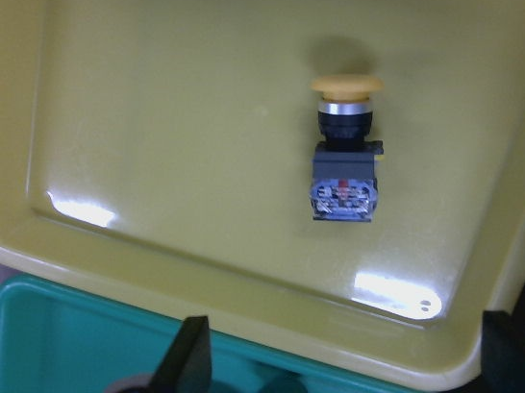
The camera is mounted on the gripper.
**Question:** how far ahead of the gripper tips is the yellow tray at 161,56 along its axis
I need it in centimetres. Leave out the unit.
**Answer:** 12.0

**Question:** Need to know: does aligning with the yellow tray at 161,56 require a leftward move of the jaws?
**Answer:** yes

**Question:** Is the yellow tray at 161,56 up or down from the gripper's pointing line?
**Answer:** up

